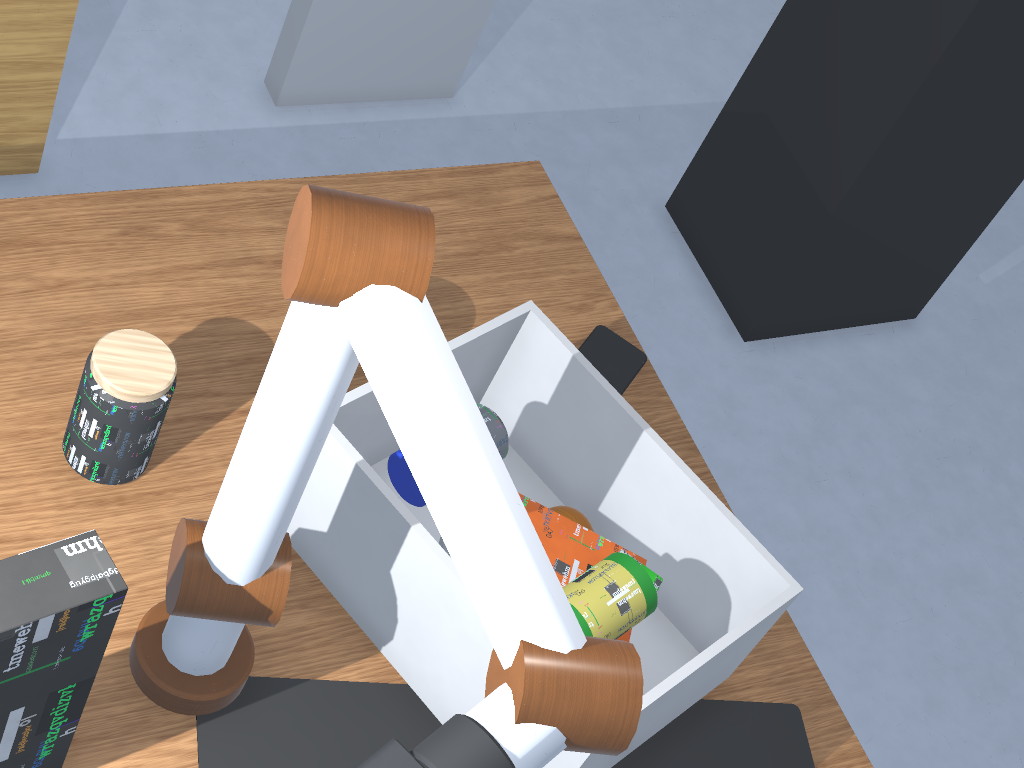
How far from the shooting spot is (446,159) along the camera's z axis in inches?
141.40

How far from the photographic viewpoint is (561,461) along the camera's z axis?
78.08 inches

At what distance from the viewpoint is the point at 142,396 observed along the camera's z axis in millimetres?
1729

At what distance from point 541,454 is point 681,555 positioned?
7.61 inches

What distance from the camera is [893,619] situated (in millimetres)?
3261

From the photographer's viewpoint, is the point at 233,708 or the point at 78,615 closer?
the point at 78,615

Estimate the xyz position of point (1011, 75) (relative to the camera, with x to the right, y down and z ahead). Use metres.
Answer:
(0.832, -0.514, 3.172)

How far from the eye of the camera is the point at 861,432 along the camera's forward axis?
3.52m

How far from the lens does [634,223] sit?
3666mm

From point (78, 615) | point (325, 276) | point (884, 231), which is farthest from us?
point (884, 231)

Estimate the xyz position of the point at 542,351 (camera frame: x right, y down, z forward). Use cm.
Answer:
(3.1, -3.3, 193.9)

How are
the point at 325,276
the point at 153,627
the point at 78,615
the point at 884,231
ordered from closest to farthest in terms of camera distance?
the point at 325,276 < the point at 78,615 < the point at 153,627 < the point at 884,231

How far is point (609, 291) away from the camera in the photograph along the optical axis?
224.3 cm

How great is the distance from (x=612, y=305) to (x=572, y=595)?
57.1 cm

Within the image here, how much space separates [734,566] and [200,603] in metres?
0.55

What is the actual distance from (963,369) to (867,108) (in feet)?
2.47

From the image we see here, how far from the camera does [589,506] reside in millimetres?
1979

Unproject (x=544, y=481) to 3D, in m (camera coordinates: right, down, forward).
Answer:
(0.034, 0.103, 2.015)

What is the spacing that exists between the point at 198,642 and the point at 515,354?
49.2cm

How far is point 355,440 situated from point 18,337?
35.7 centimetres

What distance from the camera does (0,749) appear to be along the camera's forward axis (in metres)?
1.52

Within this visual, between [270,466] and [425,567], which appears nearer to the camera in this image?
[270,466]

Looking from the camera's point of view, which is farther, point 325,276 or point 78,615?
point 78,615
